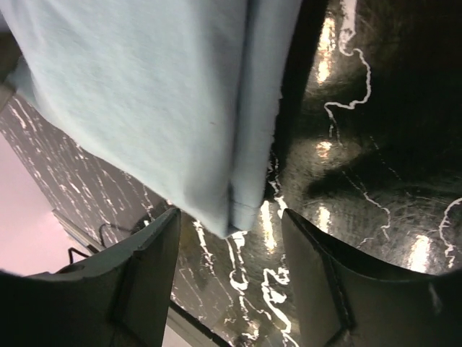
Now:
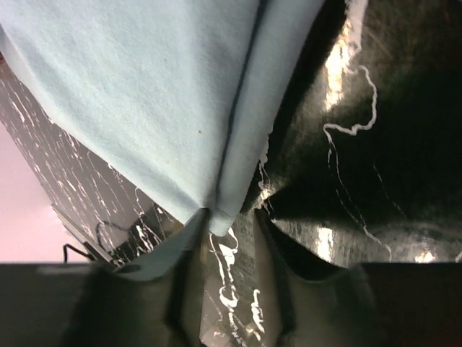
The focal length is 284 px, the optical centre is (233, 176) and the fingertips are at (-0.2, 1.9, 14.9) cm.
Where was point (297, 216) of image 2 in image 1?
[304, 191]
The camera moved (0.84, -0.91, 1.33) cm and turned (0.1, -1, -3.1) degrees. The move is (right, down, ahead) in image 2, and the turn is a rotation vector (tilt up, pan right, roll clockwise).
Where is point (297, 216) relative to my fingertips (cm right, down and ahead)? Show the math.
In image 1: (304, 191)
Lens distortion: small
Corrected for the turn = (304, 191) rotated by (-0.1, 1, 3.1) degrees = (308, 196)
Shift in y = 196 − 216 = -20 px
Pixels from centre = 196 − 176 = 20 px
Depth = (focal length × move down − pixels from centre × move ahead) ÷ shift = (284 × (-0.91) − 20 × 1.33) ÷ (-20) = (-258.44 − 26.6) ÷ (-20) = -285.04 ÷ (-20) = 14.3 cm
Right of the camera = (x − centre x) × depth ÷ focal length = (297 − 233) × 14.3 ÷ 284 = 3.2 cm
Down from the camera = (y − centre y) × depth ÷ focal length = (216 − 176) × 14.3 ÷ 284 = 2.0 cm
From the fingertips = (right, down, depth) − fingertips = (3.2, 2.0, 14.3) − (-0.2, 1.9, 14.9) = (3.4, 0.1, -0.6) cm
If I closed now, would that point be between the fingertips? maybe
